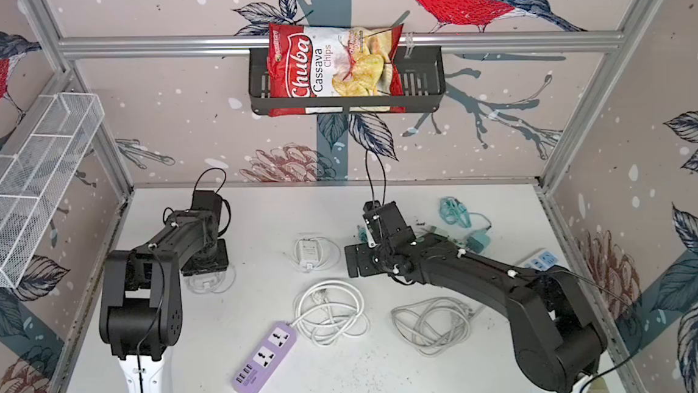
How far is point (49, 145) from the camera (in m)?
0.889
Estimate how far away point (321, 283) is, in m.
0.973
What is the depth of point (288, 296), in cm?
101.0
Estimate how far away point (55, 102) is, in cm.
91.6
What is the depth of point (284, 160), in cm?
124.4
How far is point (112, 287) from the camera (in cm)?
58.6
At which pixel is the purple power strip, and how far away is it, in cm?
(264, 362), 87.9 cm
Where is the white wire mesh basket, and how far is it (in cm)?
(3, 236), 73.0 cm
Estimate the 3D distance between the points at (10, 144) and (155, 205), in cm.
44.8
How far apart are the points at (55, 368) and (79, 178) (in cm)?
43.8
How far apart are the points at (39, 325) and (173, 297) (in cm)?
50.4
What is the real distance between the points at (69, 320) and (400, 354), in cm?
74.5
